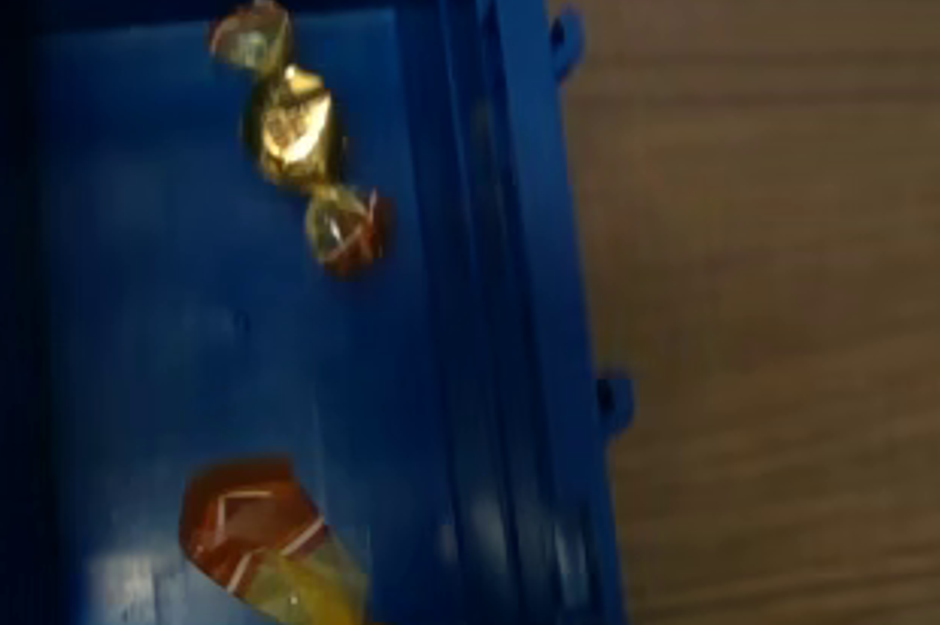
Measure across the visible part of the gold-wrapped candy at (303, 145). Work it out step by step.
Physical size ~ 6.0 cm
Edge pixels: (231, 15), (369, 262)
Size in the image = sqrt((369 - 231)**2 + (262 - 15)**2) = 283 px
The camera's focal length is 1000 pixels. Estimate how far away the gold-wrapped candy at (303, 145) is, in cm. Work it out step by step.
Distance from the camera = focal length * physical size / size in the image = 1000 * 6.0 / 283 = 21.2 cm
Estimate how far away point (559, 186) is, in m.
0.136
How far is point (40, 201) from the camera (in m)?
0.208
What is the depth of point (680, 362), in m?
0.220
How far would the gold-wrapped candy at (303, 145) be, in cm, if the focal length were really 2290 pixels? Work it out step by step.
Distance from the camera = focal length * physical size / size in the image = 2290 * 6.0 / 283 = 48.6 cm
